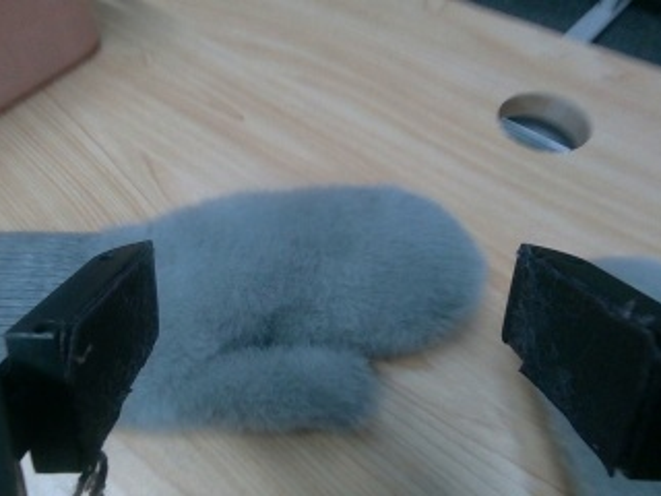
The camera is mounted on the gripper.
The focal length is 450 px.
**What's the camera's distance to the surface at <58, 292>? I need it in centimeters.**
approx. 6.9 centimeters

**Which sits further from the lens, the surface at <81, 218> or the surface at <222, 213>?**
the surface at <81, 218>

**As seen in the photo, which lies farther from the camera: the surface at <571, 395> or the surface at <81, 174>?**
the surface at <81, 174>

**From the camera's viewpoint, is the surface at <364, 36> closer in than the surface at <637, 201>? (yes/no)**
no

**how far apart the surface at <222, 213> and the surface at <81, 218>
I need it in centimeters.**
approx. 9.5 centimeters

